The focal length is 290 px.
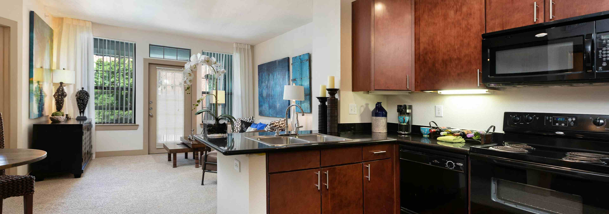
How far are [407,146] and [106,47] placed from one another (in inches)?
227

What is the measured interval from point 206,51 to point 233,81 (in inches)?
35.3

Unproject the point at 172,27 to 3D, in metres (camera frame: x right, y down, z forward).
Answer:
(-2.53, -1.52, 5.47)

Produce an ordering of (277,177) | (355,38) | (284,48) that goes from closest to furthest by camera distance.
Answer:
(277,177), (355,38), (284,48)

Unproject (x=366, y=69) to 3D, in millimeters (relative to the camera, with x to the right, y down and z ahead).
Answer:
(564, -346, 2625)

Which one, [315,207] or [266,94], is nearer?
[315,207]

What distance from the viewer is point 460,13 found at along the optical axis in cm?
215

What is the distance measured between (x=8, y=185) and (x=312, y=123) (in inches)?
101

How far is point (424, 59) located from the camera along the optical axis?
2406mm

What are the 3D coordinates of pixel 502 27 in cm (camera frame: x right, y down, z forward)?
(133, -54, 193)

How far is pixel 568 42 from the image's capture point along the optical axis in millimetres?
1629

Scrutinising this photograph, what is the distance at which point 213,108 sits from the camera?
6.56m

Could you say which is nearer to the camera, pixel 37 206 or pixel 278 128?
pixel 37 206

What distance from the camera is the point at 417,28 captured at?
2.47 metres

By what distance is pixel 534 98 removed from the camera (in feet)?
6.57

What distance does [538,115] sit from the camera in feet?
6.38

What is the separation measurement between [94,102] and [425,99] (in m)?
5.72

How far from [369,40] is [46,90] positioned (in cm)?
477

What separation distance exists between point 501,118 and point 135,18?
5418 millimetres

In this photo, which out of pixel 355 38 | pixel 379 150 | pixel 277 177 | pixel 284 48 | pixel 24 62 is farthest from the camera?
pixel 284 48

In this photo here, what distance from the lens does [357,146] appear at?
206cm

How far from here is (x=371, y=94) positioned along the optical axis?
291cm

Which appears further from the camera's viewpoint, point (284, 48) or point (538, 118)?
point (284, 48)
